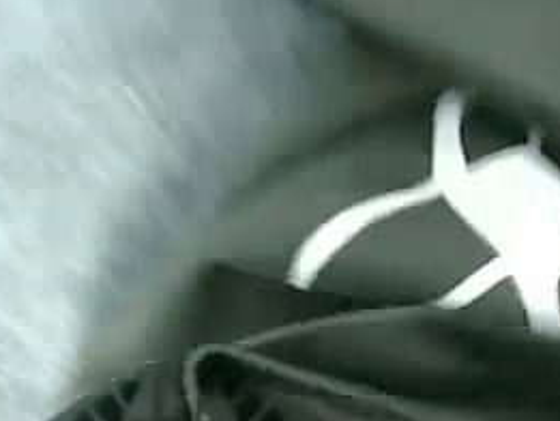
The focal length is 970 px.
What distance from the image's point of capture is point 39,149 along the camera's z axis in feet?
0.623

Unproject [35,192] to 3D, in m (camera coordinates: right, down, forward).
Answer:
(-0.049, -0.004, 0.192)

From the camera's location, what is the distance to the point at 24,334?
19.7cm

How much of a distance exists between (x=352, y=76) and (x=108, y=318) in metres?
0.070

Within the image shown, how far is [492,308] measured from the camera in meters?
0.156

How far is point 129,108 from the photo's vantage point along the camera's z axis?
18.9 cm

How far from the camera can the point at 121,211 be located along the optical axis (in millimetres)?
193

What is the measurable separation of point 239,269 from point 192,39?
0.049m

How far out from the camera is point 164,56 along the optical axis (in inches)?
7.39

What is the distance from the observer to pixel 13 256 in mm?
194

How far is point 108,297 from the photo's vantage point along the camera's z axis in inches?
7.74

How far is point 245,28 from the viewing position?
18.7 cm

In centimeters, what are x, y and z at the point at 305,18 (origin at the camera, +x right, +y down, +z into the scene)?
(0.5, -3.7, 18.8)

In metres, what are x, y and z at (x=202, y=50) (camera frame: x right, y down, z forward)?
(-0.015, -0.031, 0.188)
